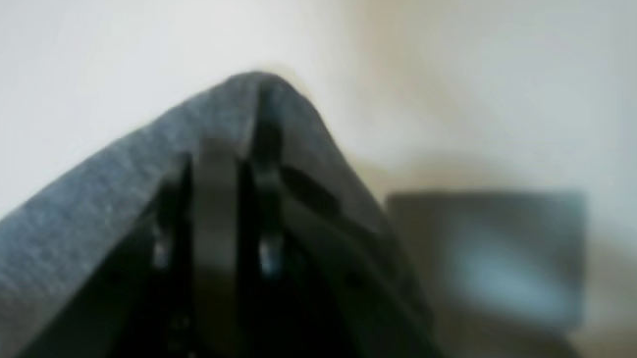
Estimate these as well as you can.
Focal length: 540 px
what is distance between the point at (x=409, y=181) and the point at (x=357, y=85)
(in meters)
About 0.027 meters.
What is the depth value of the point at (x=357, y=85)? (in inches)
About 5.4 inches.
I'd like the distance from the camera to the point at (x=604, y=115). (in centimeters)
About 13.4 centimeters.
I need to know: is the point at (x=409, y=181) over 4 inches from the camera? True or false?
True.
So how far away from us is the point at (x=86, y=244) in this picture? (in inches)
About 5.0 inches.
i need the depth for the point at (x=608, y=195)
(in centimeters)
About 13.5 centimeters.
